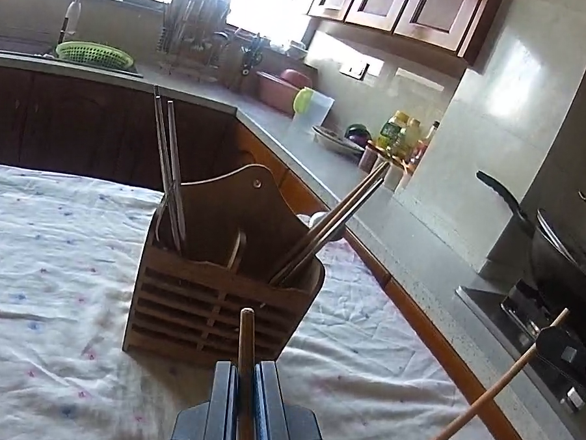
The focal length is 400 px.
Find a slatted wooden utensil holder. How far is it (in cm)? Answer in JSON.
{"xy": [186, 306], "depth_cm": 33.2}
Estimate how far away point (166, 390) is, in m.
0.337
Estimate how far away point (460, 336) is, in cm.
54.1
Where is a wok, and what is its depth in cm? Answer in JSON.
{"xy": [570, 276], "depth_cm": 53.2}
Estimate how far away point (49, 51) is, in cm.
119.1
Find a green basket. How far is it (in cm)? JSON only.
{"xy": [75, 51], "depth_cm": 113.5}
